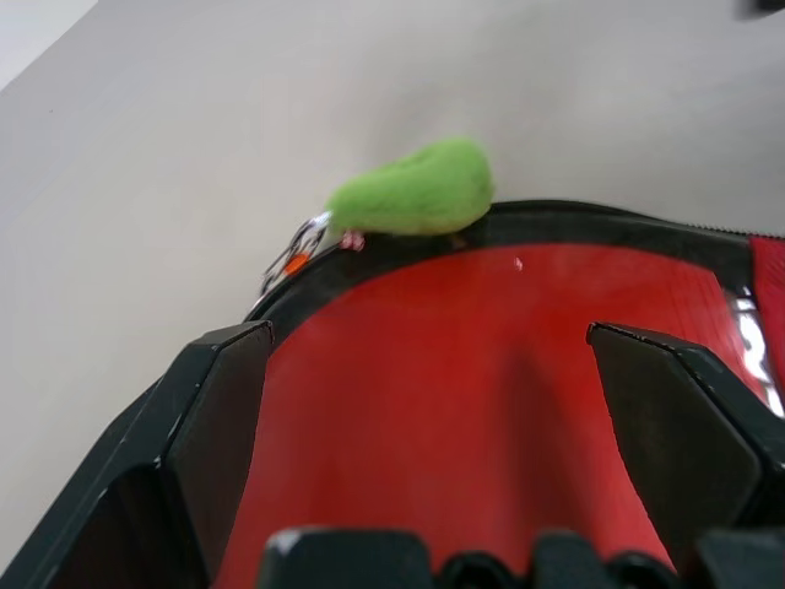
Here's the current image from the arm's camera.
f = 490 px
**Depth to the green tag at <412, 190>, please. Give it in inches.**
The green tag at <412, 190> sits about 6.1in away.

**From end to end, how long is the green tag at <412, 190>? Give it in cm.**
Best guess, 6.1cm.

